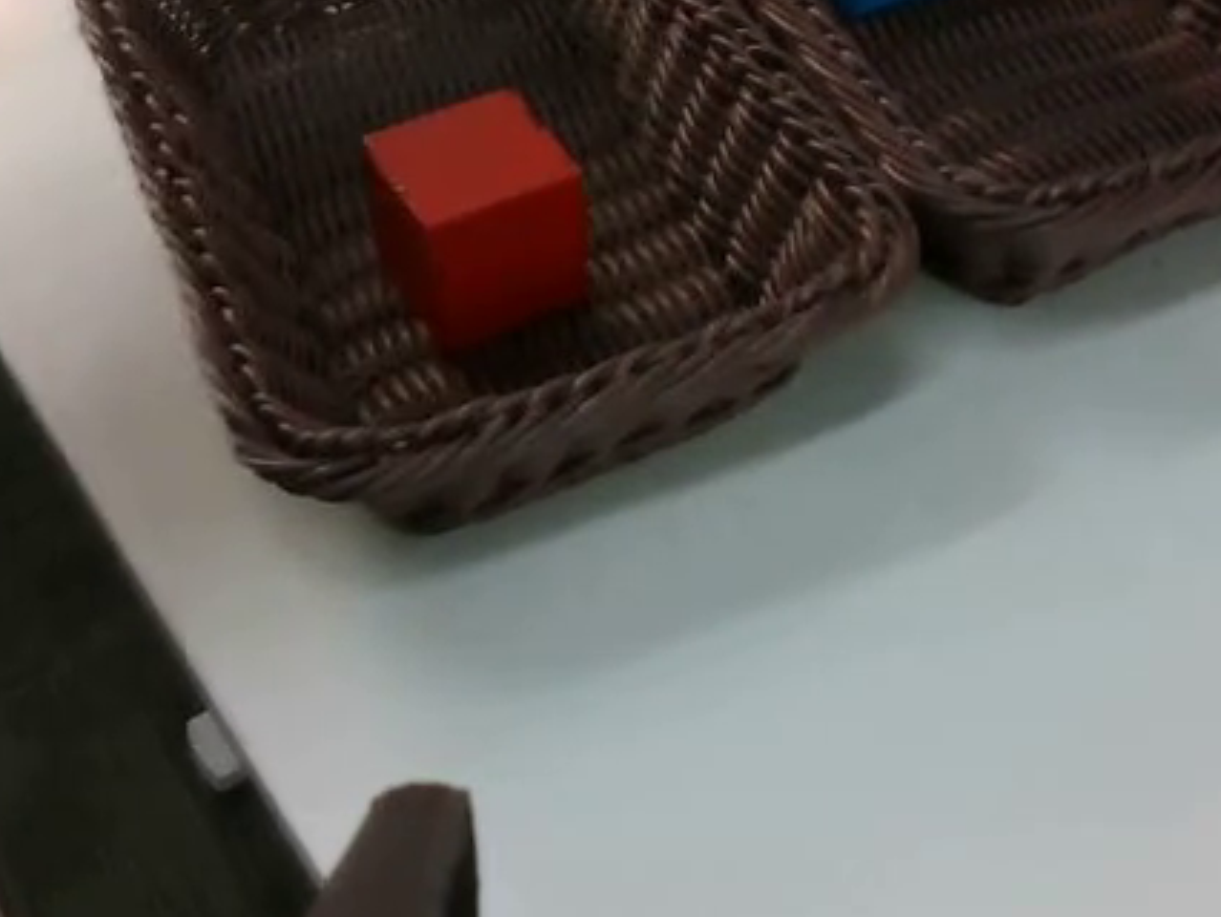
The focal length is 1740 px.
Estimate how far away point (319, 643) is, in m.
0.464
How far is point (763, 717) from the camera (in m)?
0.442
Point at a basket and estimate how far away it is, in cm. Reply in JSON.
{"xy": [1193, 21], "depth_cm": 60.0}
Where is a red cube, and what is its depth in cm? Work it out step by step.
Location: (474, 184)
Edges: (446, 111), (517, 326)
Apparent size = √((517 - 446)² + (326 - 111)²) = 226 px
Actual size ≈ 6.7 cm
Depth = focal length · actual size / apparent size = 1740 · 6.7 / 226 = 51.6 cm
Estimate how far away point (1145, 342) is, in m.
0.521
